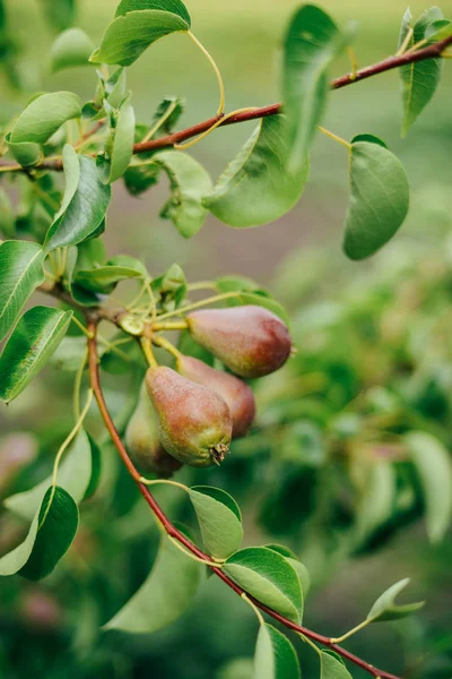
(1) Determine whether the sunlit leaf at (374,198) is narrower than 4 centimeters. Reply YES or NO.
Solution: YES
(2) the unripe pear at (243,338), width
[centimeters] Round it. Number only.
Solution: 3
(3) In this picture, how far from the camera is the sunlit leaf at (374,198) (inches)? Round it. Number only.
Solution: 22
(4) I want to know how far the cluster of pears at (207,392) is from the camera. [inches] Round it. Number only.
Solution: 20
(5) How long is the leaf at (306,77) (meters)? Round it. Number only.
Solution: 0.07
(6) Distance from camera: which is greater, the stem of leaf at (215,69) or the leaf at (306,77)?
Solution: stem of leaf
